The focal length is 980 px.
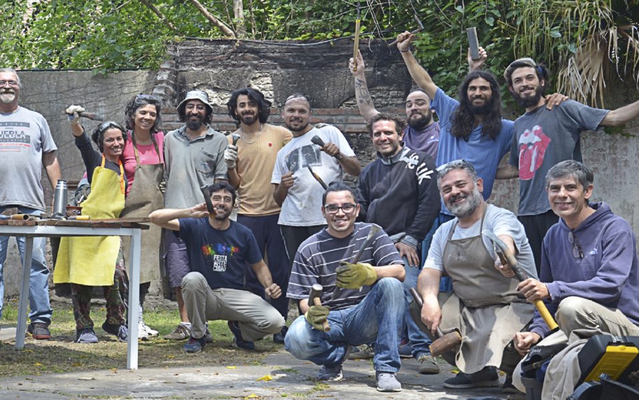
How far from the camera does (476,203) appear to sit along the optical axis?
16.7ft

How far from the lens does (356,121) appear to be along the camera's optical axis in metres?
8.64

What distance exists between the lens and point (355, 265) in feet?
16.6

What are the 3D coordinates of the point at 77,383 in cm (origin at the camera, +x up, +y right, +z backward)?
(-96, -127, -513)

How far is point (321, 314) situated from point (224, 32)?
6.43 meters

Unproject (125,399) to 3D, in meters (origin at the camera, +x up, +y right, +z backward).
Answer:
(-0.96, -0.94, -4.72)

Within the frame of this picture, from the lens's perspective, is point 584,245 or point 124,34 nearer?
point 584,245

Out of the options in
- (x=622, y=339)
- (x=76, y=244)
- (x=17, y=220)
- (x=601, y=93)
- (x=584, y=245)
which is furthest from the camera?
(x=601, y=93)

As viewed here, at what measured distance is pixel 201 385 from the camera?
5142 millimetres

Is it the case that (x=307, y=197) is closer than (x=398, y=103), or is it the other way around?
(x=307, y=197)

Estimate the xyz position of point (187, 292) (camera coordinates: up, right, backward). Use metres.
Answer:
(-0.60, -0.86, -6.37)

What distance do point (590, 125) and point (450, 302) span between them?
4.51ft

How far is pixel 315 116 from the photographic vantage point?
8.61m

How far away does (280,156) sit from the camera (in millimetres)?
6849

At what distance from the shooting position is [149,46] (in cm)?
1079

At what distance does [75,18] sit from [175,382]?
707cm

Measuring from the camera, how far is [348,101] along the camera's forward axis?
9.24 m

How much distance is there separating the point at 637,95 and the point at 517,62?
120 inches

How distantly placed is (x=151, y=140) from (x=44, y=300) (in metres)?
1.36

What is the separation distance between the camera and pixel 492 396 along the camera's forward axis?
186 inches

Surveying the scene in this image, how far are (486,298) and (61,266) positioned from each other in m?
3.08

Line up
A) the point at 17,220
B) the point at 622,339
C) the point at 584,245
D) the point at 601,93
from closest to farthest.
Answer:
the point at 622,339
the point at 584,245
the point at 17,220
the point at 601,93

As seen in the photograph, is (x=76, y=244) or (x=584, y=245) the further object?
(x=76, y=244)
